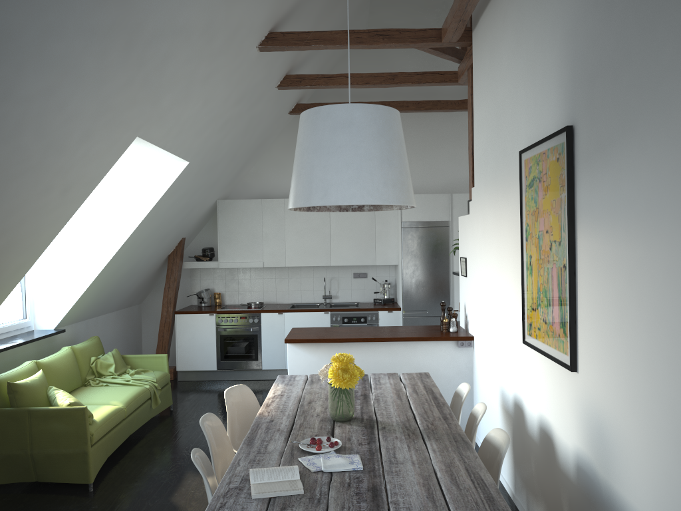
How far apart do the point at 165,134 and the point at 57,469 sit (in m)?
2.69

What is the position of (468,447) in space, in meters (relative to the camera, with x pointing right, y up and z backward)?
(0.61, -0.91, -2.81)

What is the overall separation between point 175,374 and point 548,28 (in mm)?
6409

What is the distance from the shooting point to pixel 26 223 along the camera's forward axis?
390 centimetres

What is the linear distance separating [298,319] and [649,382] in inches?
224

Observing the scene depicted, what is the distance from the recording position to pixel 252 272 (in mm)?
8318

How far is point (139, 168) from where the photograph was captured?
5.84 m

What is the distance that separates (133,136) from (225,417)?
3.06 m

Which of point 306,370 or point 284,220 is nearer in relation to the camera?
point 306,370

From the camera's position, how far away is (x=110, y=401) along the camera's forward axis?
5.06 meters

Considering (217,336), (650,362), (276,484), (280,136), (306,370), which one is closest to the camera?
(650,362)

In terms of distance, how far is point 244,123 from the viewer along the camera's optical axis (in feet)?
21.2

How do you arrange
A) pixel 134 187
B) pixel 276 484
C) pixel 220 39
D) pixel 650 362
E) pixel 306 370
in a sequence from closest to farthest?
1. pixel 650 362
2. pixel 276 484
3. pixel 220 39
4. pixel 306 370
5. pixel 134 187

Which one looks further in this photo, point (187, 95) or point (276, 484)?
point (187, 95)

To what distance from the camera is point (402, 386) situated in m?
4.01

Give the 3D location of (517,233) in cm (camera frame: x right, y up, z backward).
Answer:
(114, 14, -381)

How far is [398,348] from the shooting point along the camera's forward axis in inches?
208

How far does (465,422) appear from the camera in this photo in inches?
208

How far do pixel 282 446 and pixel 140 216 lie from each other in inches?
144

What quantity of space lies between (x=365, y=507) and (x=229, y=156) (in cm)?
533

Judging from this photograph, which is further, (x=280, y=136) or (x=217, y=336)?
(x=280, y=136)

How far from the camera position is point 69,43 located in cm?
297

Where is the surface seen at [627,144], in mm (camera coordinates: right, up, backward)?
(1110, 428, -2282)
